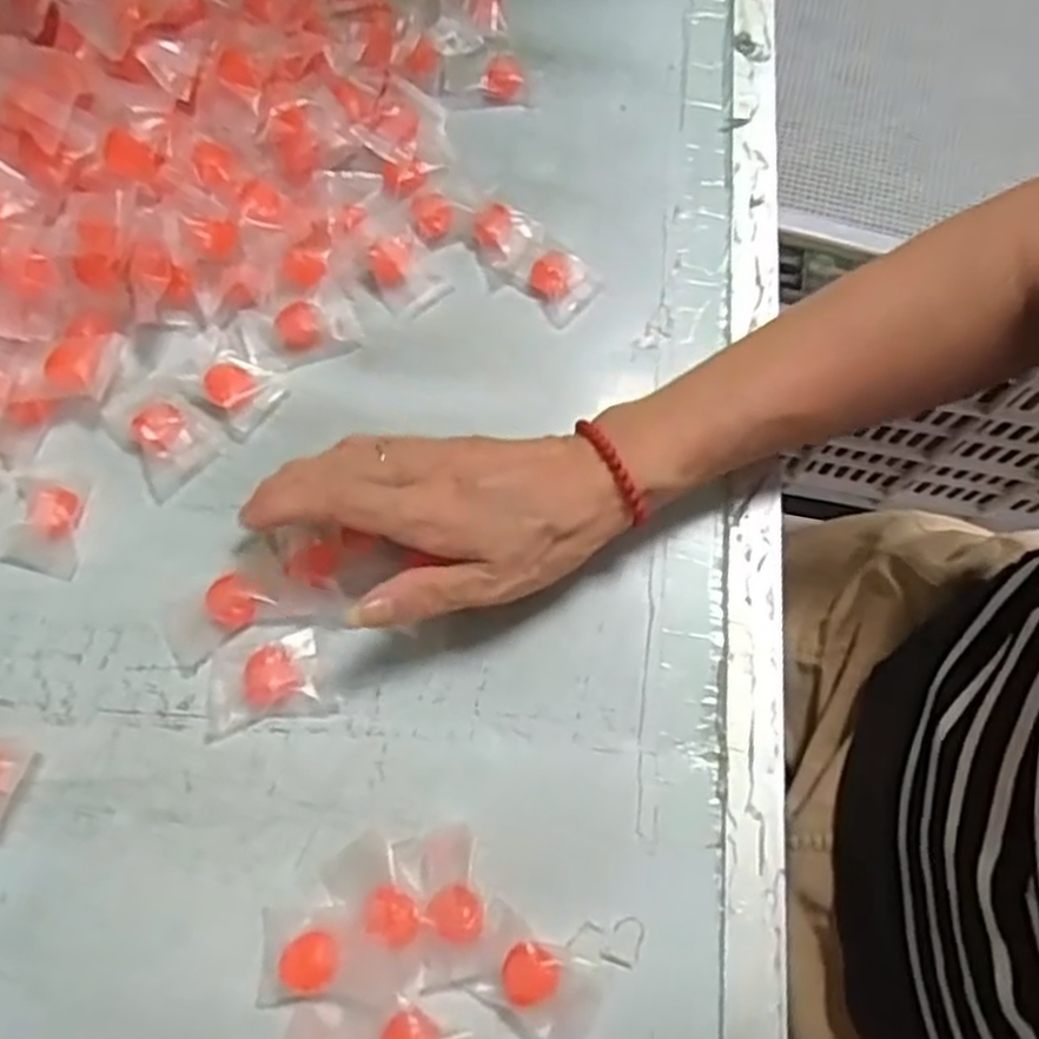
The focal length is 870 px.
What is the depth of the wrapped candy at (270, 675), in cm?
36.3
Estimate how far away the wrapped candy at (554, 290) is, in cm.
43.3
